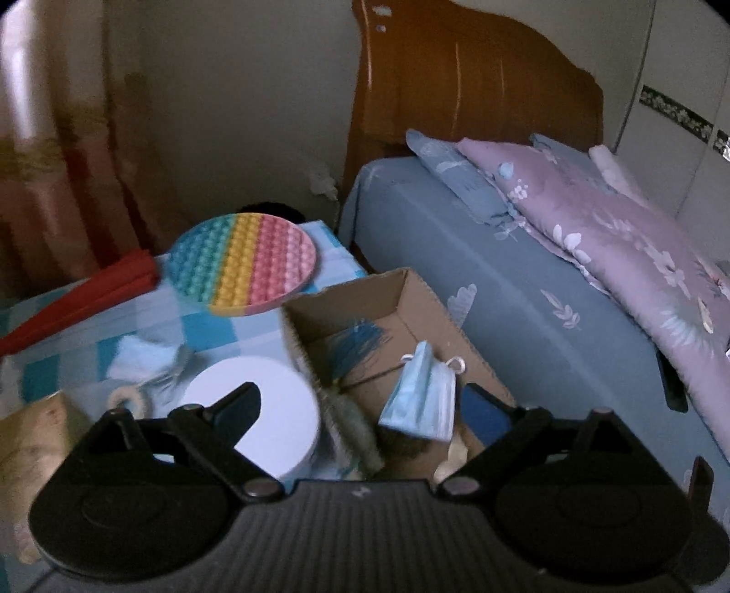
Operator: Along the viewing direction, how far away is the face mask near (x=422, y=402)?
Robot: The depth of the face mask near (x=422, y=402) is 256 mm.
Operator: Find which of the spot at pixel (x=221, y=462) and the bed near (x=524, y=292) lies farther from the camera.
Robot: Checking the spot at pixel (x=221, y=462) against the bed near (x=524, y=292), the farther from the camera turns out to be the bed near (x=524, y=292).
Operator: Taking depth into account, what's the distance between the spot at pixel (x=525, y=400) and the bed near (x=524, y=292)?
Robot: As the crow flies, the spot at pixel (x=525, y=400) to the bed near (x=524, y=292) is 225 mm.
